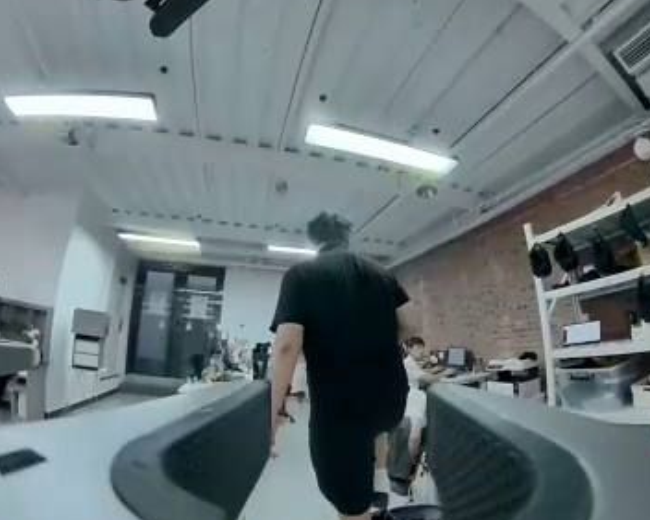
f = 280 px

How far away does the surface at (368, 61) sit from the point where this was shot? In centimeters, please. 154
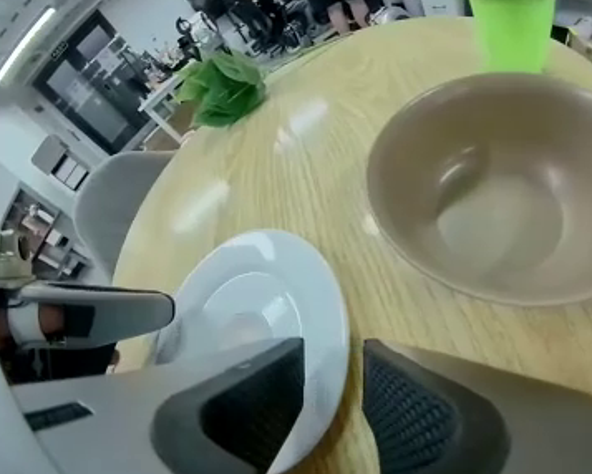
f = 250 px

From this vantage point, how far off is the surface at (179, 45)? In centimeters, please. 341
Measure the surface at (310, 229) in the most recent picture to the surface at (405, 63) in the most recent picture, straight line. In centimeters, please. 21
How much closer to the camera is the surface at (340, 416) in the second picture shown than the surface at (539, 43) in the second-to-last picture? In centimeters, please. 108
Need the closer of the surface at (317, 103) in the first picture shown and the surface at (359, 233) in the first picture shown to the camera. surface at (317, 103) in the first picture shown
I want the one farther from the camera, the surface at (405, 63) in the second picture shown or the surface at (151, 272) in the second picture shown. surface at (151, 272) in the second picture shown
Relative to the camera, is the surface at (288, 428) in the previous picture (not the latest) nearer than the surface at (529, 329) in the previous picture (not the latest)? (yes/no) No
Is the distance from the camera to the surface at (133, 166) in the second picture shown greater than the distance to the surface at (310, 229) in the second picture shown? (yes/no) Yes
